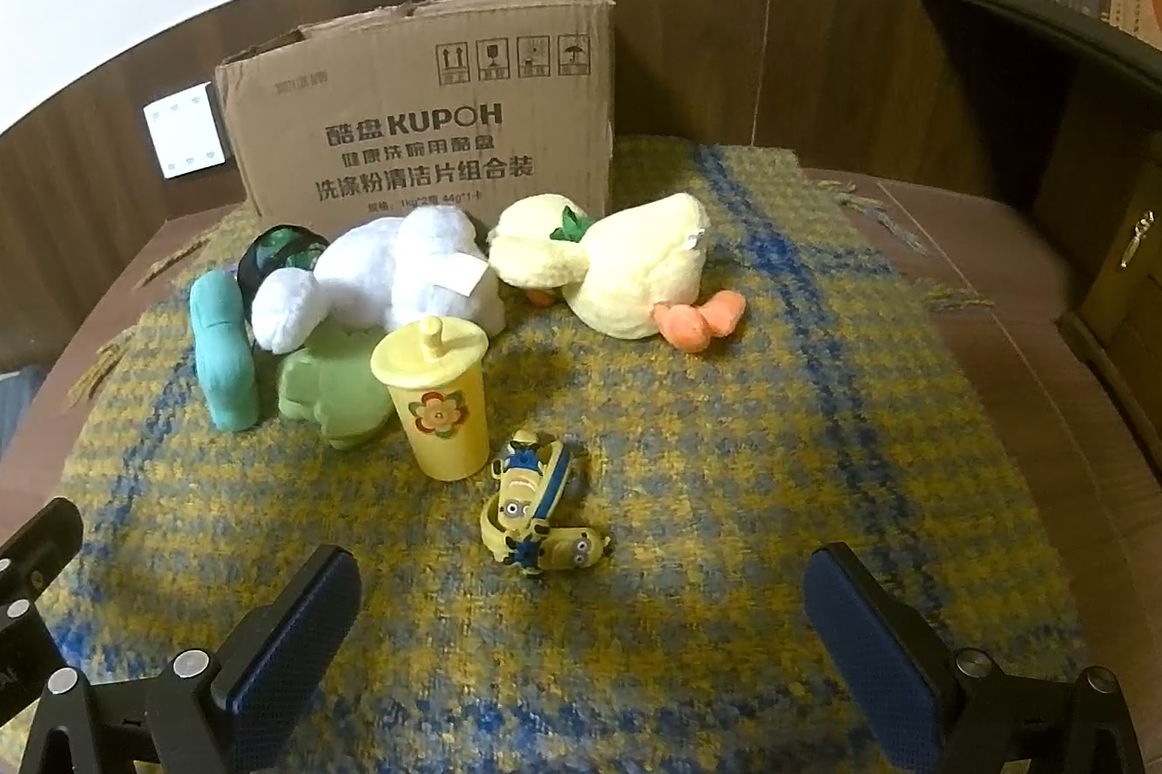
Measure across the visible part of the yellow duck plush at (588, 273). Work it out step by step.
Actual size: about 9.1 cm
Edges: (497, 274), (701, 272)
Apparent size = sqrt((701 - 497)^2 + (274 - 272)^2) = 204 px
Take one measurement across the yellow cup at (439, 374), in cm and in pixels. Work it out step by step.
Actual size: about 6.3 cm
Edges: (414, 323), (485, 466)
Apparent size = sqrt((485 - 414)^2 + (466 - 323)^2) = 160 px
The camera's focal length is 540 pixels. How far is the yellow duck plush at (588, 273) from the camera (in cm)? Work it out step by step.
Depth = focal length * actual size / apparent size = 540 * 9.1 / 204 = 24.1 cm
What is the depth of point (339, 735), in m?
0.14
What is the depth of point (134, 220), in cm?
44.1
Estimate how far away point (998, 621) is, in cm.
15.3
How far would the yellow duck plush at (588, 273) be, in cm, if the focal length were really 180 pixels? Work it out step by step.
Depth = focal length * actual size / apparent size = 180 * 9.1 / 204 = 8.0 cm
